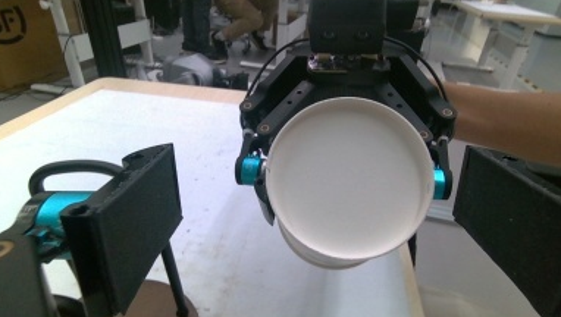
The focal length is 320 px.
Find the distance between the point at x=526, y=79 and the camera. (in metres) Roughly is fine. 2.74 metres.
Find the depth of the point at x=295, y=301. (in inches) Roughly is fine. 10 inches.
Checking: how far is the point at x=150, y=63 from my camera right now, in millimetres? 2418 millimetres.
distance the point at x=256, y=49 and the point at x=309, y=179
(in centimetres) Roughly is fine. 332 centimetres.
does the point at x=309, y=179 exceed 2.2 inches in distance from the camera Yep.
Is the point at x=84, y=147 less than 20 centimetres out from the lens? Nope.
